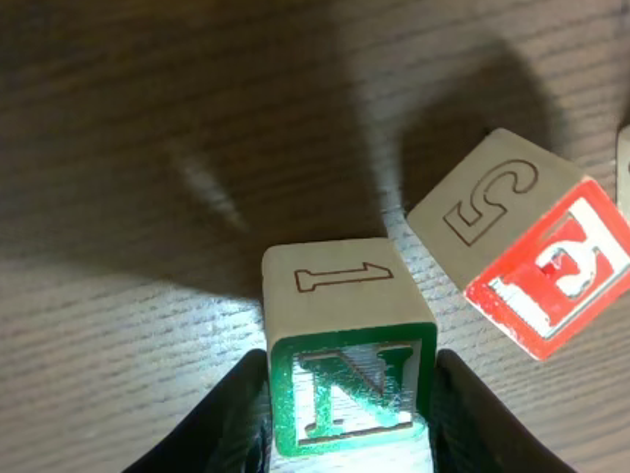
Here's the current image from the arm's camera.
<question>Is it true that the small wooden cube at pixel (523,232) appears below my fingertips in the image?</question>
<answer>no</answer>
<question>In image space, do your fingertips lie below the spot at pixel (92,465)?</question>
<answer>no</answer>
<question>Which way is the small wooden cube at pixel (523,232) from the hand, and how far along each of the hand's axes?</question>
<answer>3.2 centimetres to the right, 3.3 centimetres up, 0.0 centimetres forward</answer>
